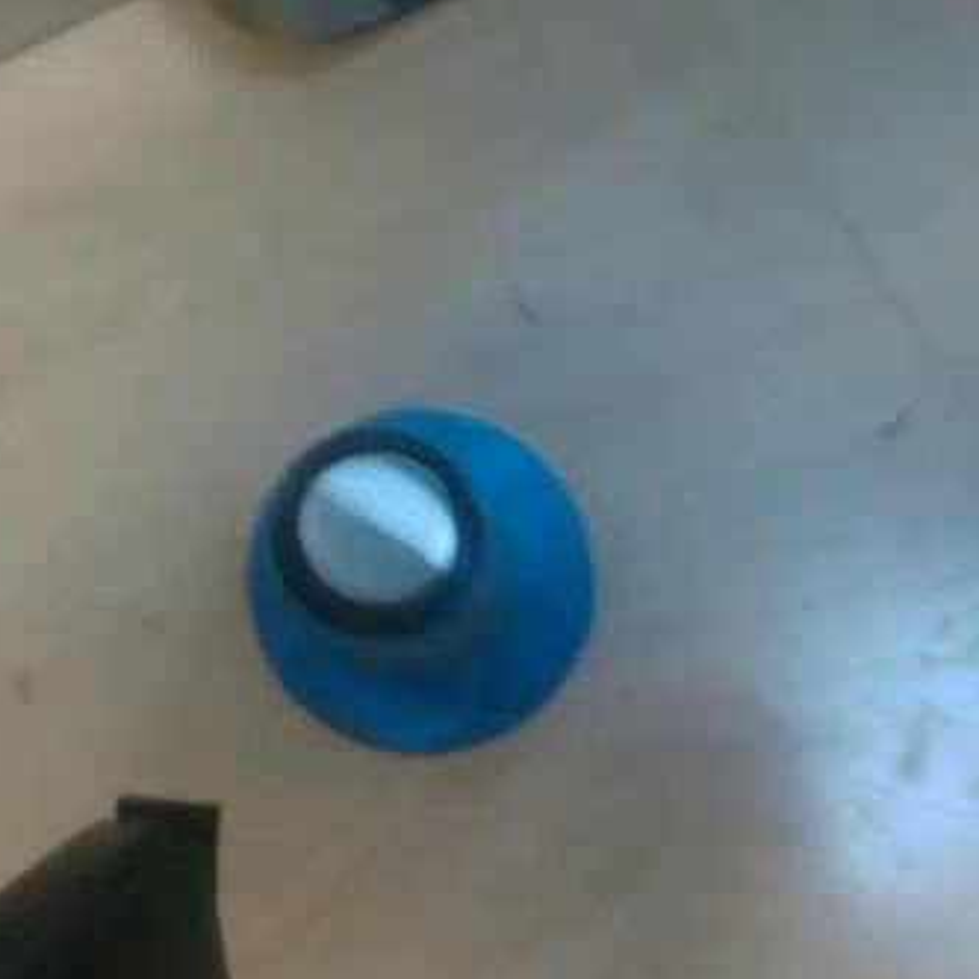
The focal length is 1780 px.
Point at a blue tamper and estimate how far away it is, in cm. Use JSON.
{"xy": [423, 585], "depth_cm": 20.5}
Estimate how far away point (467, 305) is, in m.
0.280
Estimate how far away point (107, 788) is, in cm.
26.3
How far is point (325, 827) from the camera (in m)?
0.266
